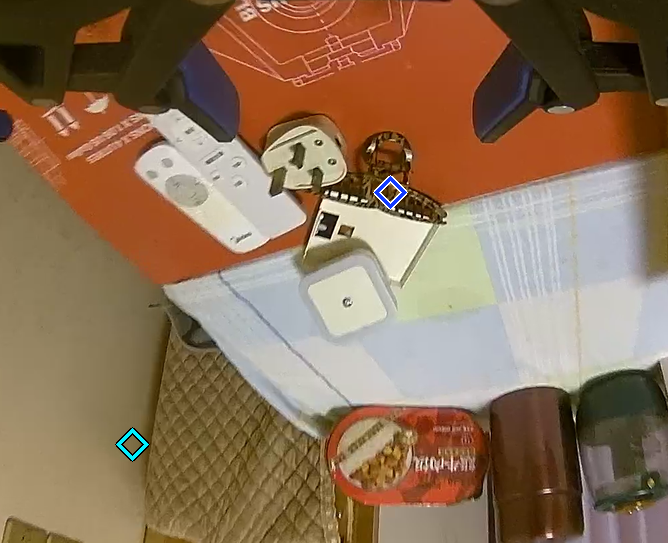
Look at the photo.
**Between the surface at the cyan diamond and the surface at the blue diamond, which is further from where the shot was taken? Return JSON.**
{"result": "surface at the cyan diamond"}

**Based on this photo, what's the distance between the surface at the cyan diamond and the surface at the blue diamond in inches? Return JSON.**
{"result_in": 33.2}

